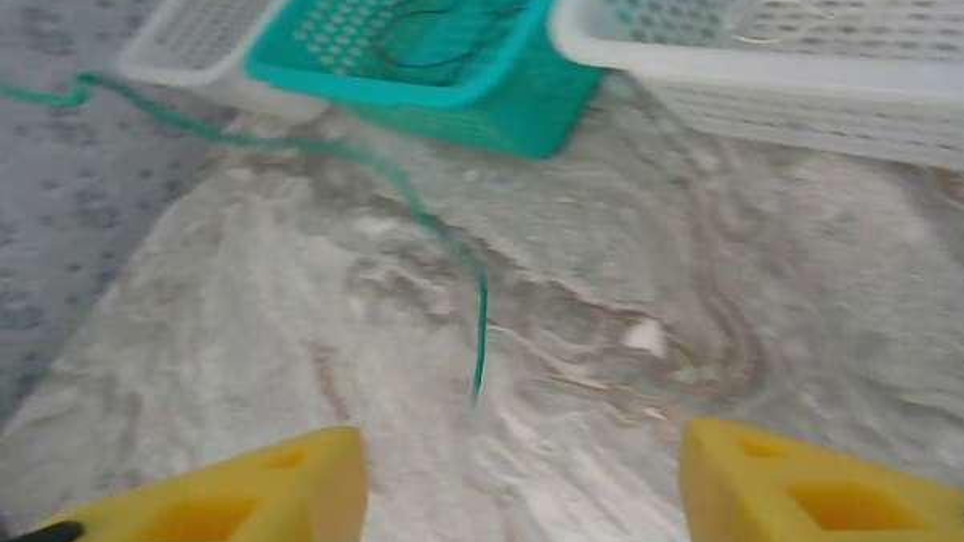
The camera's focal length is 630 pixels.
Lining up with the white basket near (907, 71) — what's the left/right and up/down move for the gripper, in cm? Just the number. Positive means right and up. [+12.5, +2.9]
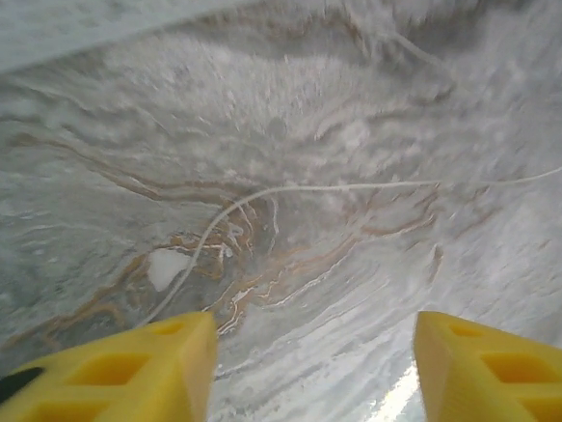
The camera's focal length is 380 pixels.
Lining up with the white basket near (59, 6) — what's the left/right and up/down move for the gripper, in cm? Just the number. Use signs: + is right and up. [-13.4, +7.4]
